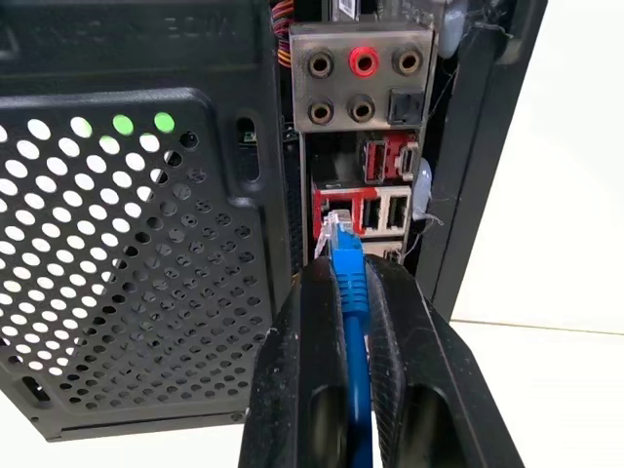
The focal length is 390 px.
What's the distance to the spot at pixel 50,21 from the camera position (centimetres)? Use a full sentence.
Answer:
The camera sees the spot at pixel 50,21 at a depth of 9.4 cm.
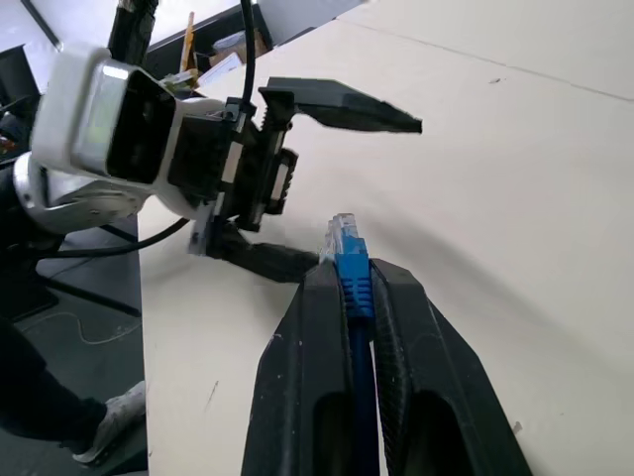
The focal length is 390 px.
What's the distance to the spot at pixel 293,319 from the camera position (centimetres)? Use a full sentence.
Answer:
The camera sees the spot at pixel 293,319 at a depth of 7.3 cm.
